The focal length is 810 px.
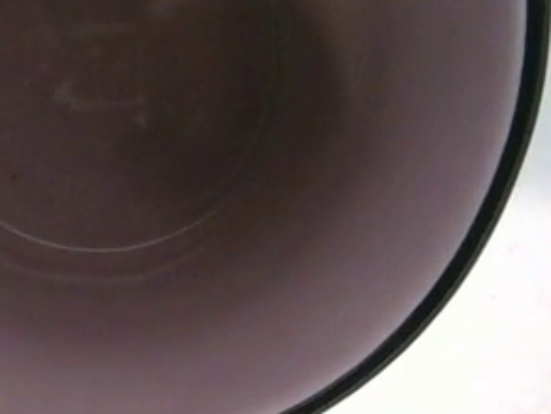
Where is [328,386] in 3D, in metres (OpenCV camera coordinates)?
(0.006, 0.020, 0.093)

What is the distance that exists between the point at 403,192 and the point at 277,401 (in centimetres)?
3.2

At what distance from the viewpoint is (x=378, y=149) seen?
0.391 feet

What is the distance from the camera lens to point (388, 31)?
120 mm

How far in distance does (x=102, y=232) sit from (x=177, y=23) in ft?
0.143

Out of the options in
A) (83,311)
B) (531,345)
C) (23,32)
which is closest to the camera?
(83,311)

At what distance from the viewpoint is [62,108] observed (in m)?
0.160

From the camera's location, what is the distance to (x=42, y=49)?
0.158 m

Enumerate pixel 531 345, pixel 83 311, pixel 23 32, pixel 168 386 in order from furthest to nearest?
pixel 531 345 → pixel 23 32 → pixel 83 311 → pixel 168 386

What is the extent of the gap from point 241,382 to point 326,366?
1.1 centimetres

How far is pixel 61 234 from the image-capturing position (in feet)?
0.524

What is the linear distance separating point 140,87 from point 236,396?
8.5 cm

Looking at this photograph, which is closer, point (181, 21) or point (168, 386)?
point (168, 386)

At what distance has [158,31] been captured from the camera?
163 mm

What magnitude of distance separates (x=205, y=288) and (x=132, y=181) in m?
0.043

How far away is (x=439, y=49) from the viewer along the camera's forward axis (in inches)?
4.22

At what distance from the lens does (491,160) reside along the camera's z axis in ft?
0.313

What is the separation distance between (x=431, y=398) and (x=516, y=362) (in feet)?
0.084

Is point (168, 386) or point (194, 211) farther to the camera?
point (194, 211)

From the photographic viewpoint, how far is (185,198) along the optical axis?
16.7cm

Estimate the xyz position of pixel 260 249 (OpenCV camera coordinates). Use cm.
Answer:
(-0.3, 0.7, 13.4)

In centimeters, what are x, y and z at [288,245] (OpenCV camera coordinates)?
(0.1, 0.6, 12.8)
